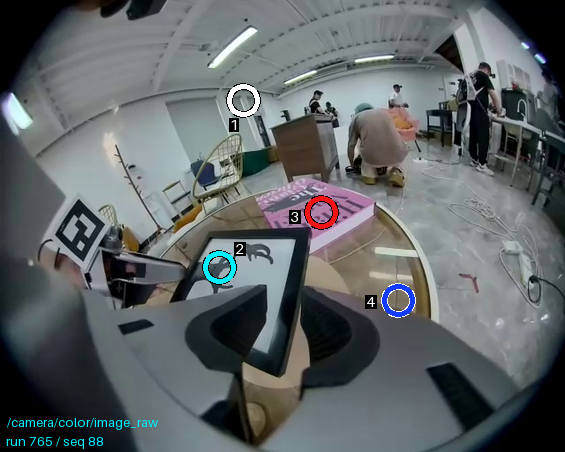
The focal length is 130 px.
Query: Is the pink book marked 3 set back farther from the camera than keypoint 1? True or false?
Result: false
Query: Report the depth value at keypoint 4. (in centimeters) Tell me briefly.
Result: Approximately 10.8 cm.
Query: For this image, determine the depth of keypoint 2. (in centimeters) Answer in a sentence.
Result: It's about 17.3 cm away.
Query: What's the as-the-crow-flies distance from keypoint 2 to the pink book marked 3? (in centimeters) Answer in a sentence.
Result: That's roughly 17.6 cm.
